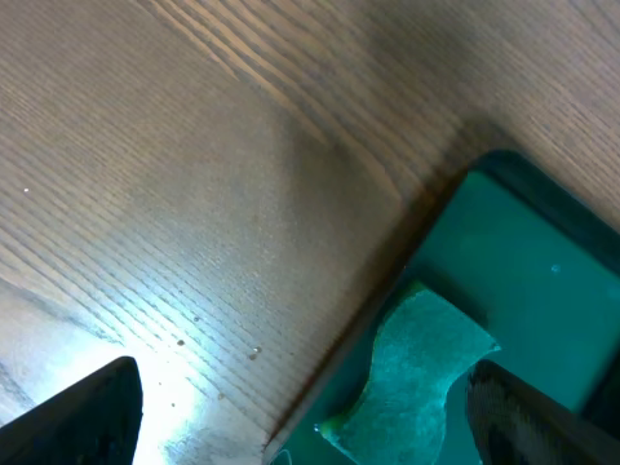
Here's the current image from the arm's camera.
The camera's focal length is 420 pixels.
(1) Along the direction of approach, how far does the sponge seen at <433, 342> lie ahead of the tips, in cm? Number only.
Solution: 13.3
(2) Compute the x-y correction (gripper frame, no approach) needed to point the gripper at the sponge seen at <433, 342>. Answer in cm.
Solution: 8.0 to the right, 10.3 down
